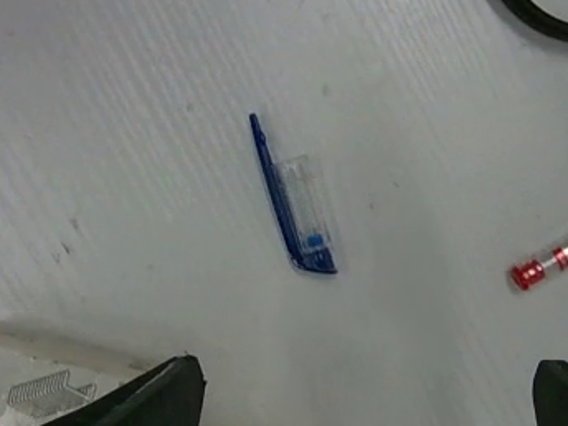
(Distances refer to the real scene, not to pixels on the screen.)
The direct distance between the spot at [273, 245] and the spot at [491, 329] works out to 0.072 m.
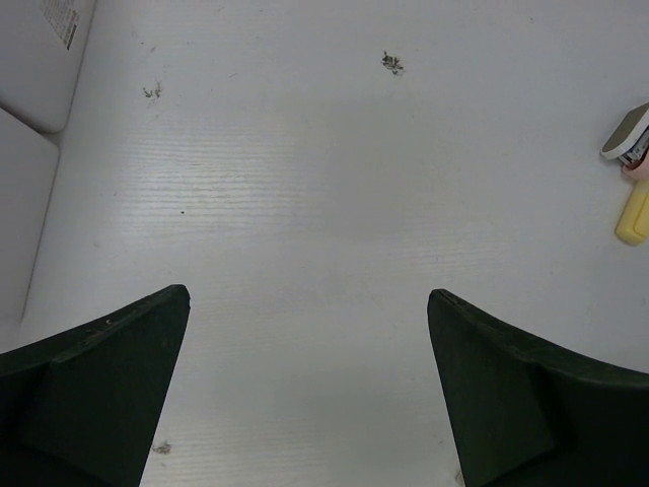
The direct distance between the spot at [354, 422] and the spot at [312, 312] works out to 0.091 m.
